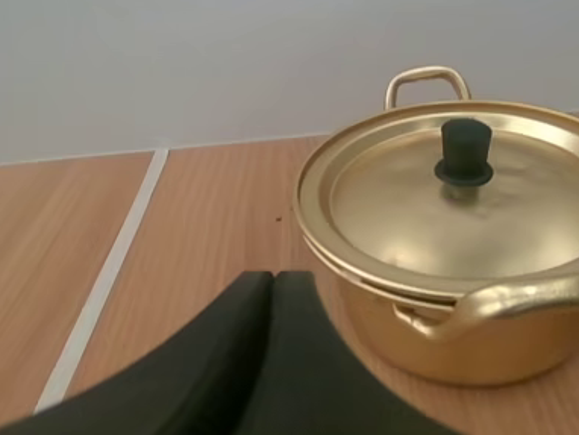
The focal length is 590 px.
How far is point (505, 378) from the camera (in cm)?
25.8
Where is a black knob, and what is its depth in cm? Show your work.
Position in the image: (466, 168)
Edges: (464, 118), (464, 185)
Size in the image = 185 - 118 = 67 px
Actual size ≈ 3.1 cm
Distance = focal length * actual size / size in the image = 590 * 3.1 / 67 = 27.3 cm
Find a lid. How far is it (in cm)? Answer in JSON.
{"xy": [408, 206], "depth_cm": 27.2}
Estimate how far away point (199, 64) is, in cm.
46.9
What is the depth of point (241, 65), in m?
0.471
